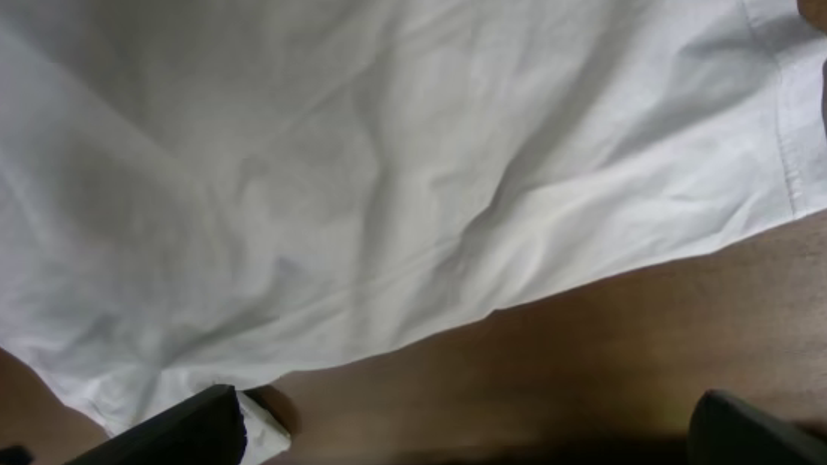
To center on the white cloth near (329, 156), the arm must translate left.
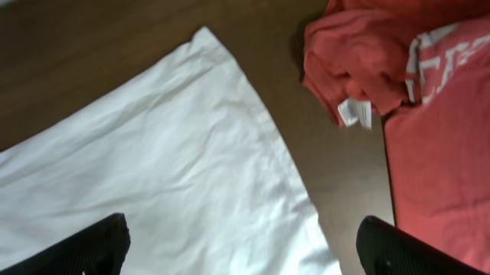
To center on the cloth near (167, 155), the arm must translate left.
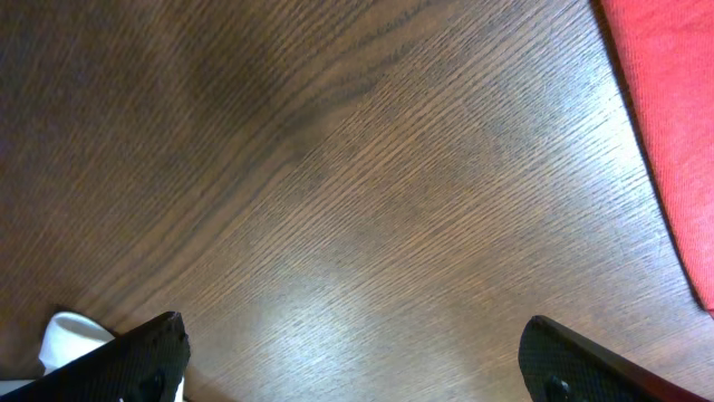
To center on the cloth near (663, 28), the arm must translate right.
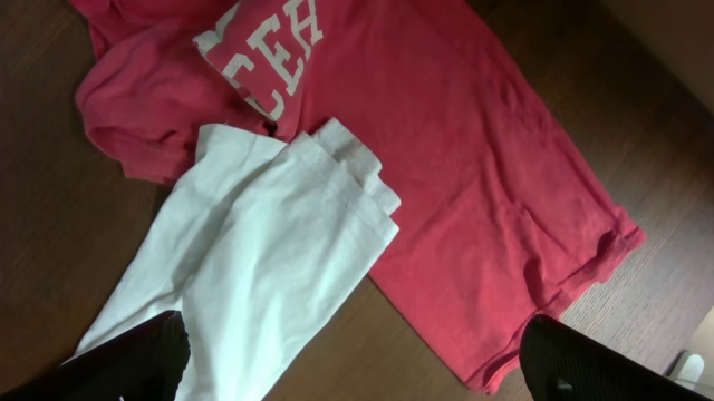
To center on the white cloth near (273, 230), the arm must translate left.
